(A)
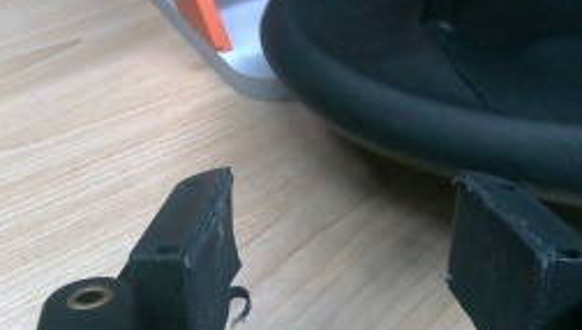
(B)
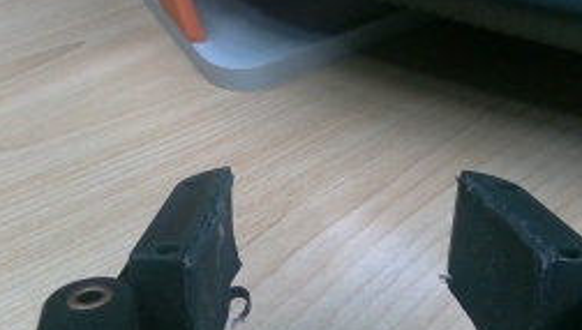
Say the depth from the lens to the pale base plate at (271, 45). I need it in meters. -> 0.226
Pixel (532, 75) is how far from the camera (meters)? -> 0.223
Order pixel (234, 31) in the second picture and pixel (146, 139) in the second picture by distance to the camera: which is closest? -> pixel (146, 139) in the second picture
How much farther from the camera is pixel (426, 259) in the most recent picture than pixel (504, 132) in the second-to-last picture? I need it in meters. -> 0.050
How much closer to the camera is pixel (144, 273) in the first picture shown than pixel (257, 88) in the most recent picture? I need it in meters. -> 0.147
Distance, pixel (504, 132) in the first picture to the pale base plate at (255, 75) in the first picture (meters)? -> 0.120
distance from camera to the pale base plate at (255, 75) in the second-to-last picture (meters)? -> 0.208
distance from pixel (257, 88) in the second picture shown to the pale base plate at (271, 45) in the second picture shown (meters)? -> 0.023
